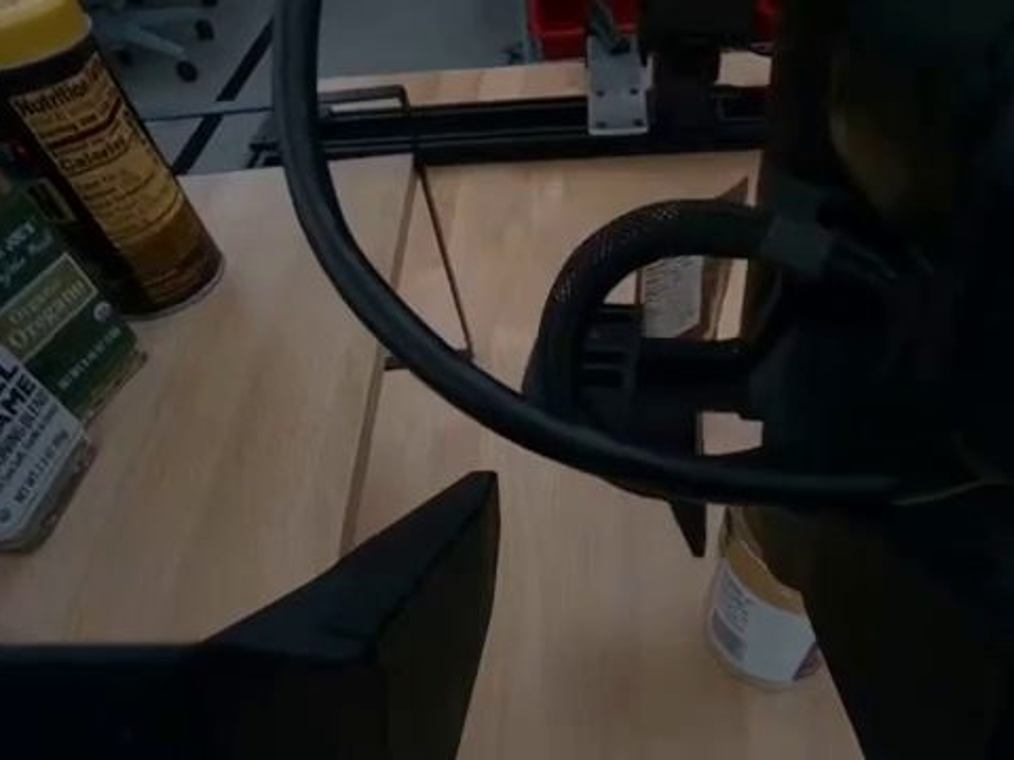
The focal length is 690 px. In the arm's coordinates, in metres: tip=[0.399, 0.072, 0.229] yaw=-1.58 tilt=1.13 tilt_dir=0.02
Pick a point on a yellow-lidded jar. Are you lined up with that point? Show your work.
Yellow-lidded jar: at (3, 55)
Spot straight below the gripper: (647, 696)
Error right in the picture ≈ -0.176 m
Error up in the picture ≈ 0.142 m
Picture right, in the arm's axes = (cos(yaw), sin(yaw)) = (cos(-1.58), sin(-1.58)) = (-0.009, -1.000)
Picture up, in the arm's axes = (-sin(yaw), cos(yaw)) = (1.000, -0.009)
Move = error right × picture right + error up × picture up = -0.176 × (-0.009, -1.000) + 0.142 × (1.000, -0.009) = (0.144, 0.175) m
Goal = tip + move = (0.399, 0.072) + (0.144, 0.175) = (0.543, 0.247) m
Distance to move = √(0.144² + 0.175²) = 0.227 m
Lined up (within 0.02 m)? 0.227 ≥ 0.02, so no
